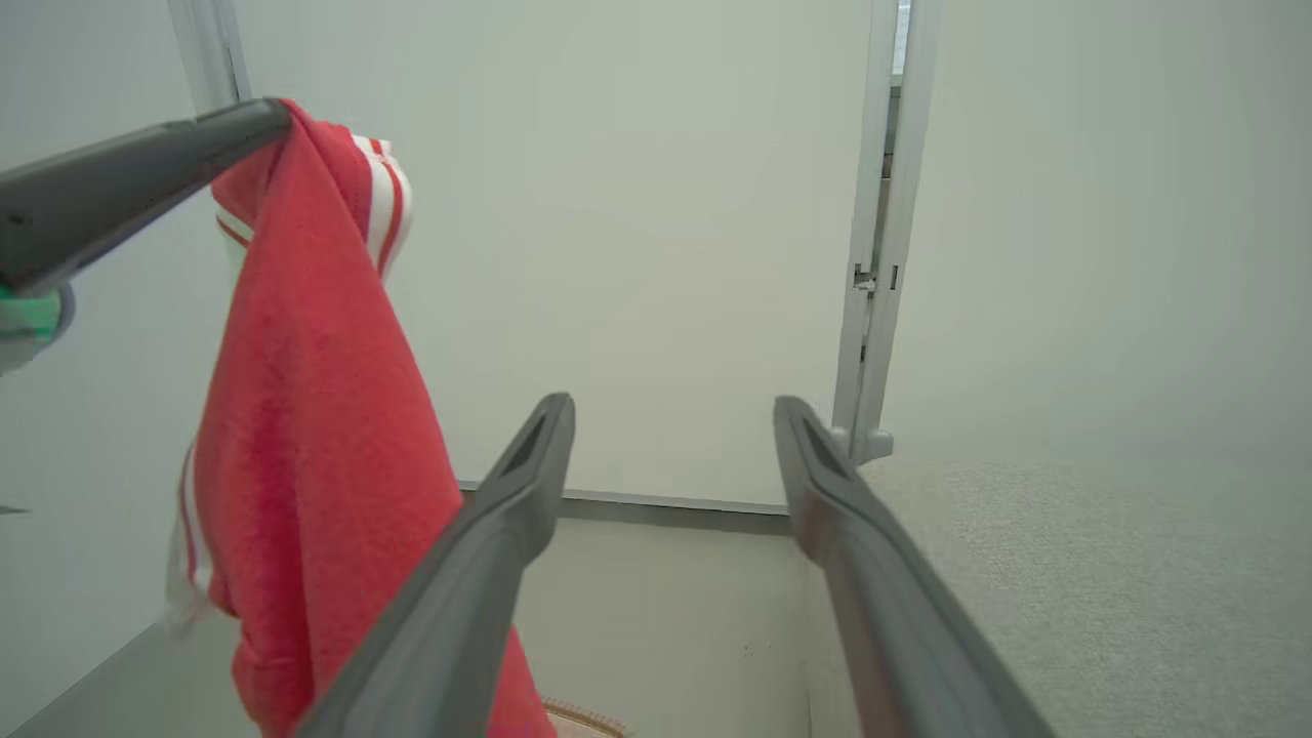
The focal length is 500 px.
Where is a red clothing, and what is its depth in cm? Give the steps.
Pixel: (316, 490)
Edges: (205, 411), (441, 437)
Apparent size = sqrt((441 - 205)^2 + (437 - 411)^2) = 237 px
Physical size: about 6.8 cm
Distance from the camera = focal length * physical size / apparent size = 500 * 6.8 / 237 = 14.3 cm
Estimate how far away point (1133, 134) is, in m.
0.615
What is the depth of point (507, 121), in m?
0.746
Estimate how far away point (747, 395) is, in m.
0.824
